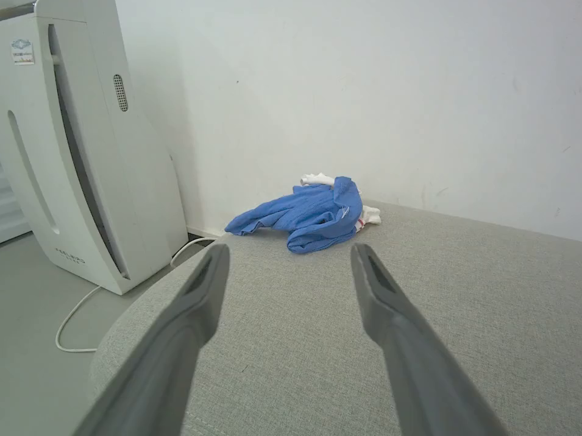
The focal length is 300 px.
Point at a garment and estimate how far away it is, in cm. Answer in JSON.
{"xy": [317, 214], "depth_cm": 44.0}
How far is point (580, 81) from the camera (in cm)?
51.2
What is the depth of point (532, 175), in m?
0.60
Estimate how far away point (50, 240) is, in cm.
93.9
